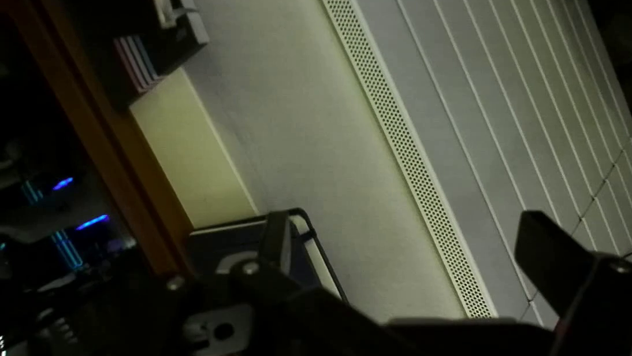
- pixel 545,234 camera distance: 140 mm.
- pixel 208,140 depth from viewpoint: 365 mm.
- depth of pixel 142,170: 468 mm.
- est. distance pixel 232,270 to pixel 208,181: 294 mm.
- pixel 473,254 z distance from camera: 432 mm.
